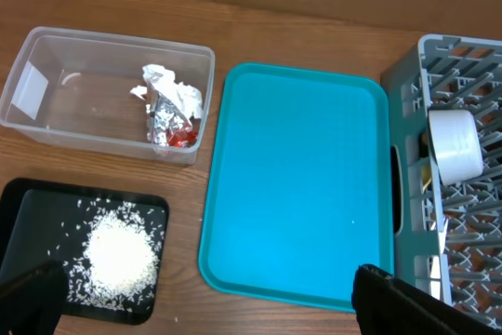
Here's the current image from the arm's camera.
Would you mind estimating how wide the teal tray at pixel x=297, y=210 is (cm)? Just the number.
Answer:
30.7
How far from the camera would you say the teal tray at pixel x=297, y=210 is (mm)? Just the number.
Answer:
505
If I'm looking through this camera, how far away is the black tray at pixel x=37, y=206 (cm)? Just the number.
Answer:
50.7
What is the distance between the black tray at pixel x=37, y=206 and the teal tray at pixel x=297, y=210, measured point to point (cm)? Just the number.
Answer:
43.8
